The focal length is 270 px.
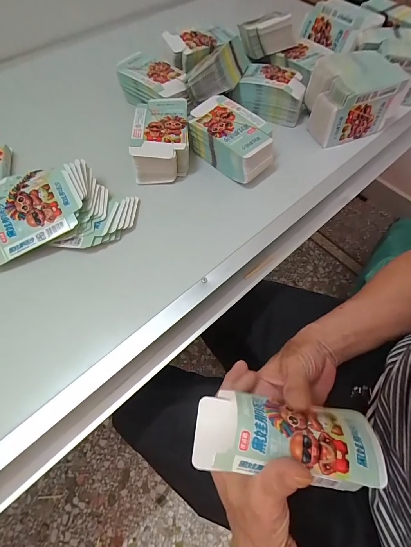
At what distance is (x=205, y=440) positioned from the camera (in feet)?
0.800

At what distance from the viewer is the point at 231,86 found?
477mm

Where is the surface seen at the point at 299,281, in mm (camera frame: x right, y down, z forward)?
(406, 36, 1175)

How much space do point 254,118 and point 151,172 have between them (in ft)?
0.617

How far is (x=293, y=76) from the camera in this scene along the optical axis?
52.8cm

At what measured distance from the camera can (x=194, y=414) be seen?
1.416 feet

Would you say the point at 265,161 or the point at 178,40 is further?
the point at 178,40

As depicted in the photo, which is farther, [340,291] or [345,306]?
[340,291]

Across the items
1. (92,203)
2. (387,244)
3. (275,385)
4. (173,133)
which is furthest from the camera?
(387,244)

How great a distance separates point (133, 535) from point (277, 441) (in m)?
0.852

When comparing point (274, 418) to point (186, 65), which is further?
point (186, 65)

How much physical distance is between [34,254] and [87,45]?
42.91 inches

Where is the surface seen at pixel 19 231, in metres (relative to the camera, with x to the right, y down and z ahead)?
(-0.247, -0.056, 0.361)

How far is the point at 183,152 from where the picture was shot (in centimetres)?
42.2

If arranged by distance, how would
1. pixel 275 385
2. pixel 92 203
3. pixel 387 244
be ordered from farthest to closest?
pixel 387 244 → pixel 92 203 → pixel 275 385

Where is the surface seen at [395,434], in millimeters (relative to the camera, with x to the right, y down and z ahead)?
(170, 144, 244)

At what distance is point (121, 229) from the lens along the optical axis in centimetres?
38.6

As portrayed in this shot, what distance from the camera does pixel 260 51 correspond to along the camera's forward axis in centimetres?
60.1

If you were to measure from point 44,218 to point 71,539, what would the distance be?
0.917 meters

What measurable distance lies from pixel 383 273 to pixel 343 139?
0.949 ft

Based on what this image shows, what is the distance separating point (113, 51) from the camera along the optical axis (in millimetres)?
1030

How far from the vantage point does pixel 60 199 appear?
14.52 inches

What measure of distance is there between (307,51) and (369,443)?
74.0cm
